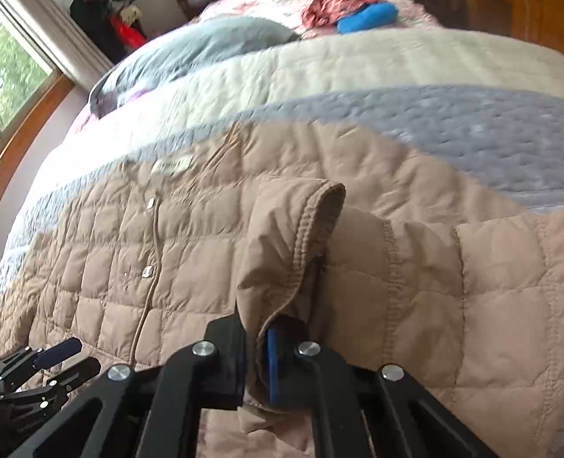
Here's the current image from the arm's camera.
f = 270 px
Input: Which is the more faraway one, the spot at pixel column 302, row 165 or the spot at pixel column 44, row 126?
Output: The spot at pixel column 44, row 126.
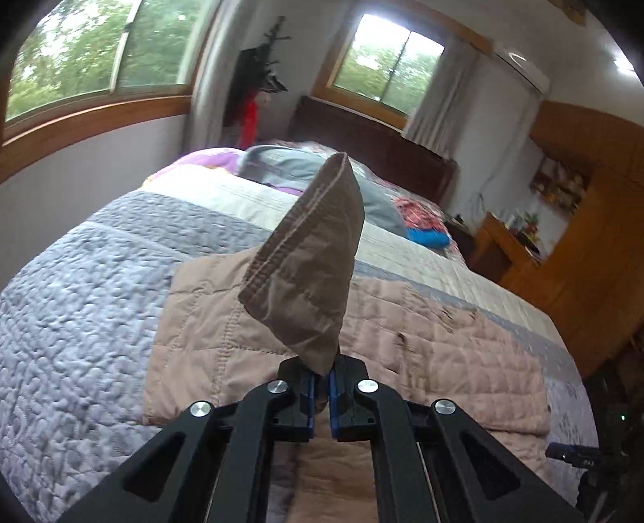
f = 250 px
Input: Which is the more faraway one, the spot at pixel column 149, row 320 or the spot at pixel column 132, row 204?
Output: The spot at pixel column 132, row 204.
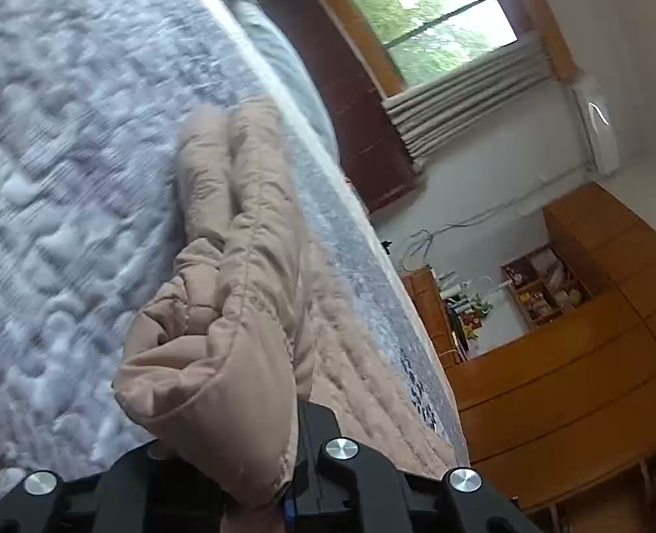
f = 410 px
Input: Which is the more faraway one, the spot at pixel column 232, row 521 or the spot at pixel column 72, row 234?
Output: The spot at pixel column 72, row 234.
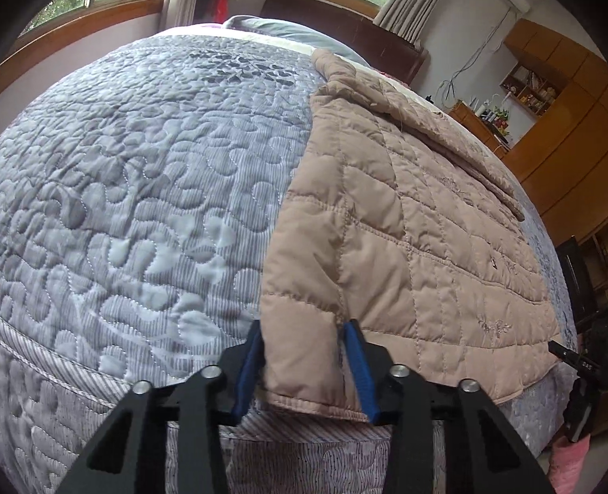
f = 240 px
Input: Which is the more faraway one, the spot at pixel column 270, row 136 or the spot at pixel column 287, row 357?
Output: The spot at pixel column 270, row 136.
